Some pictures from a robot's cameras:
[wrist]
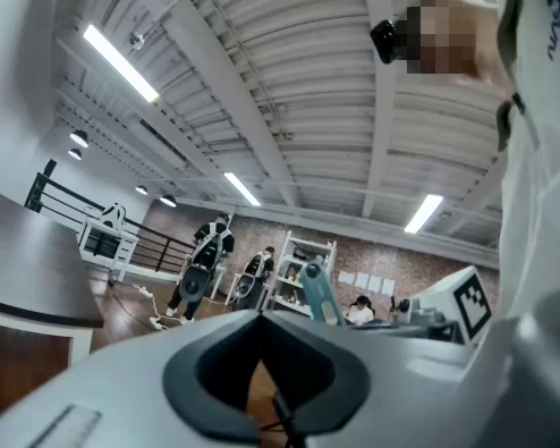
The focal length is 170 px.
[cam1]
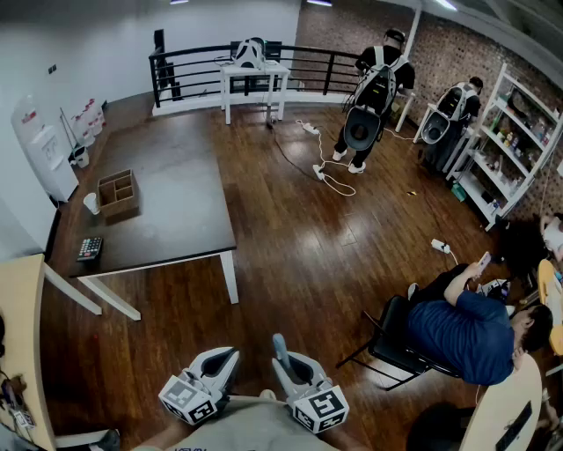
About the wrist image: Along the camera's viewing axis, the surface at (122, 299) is 1.51m out.
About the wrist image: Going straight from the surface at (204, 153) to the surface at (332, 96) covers 2.96m.
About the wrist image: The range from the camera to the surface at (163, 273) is 3.24m.
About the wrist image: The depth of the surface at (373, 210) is 3.47m.
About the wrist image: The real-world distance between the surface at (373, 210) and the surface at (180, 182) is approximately 5.28m.
